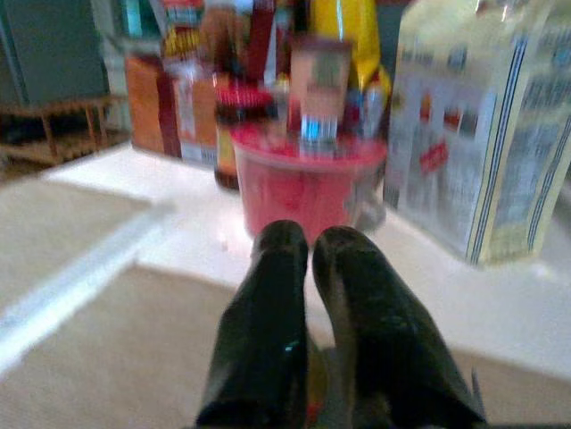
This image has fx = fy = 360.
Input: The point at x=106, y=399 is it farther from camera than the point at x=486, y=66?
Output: No.
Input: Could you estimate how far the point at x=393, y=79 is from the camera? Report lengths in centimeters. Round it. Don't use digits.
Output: Thirty-seven centimetres.
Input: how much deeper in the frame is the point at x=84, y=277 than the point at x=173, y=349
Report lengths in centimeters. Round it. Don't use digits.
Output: Five centimetres.
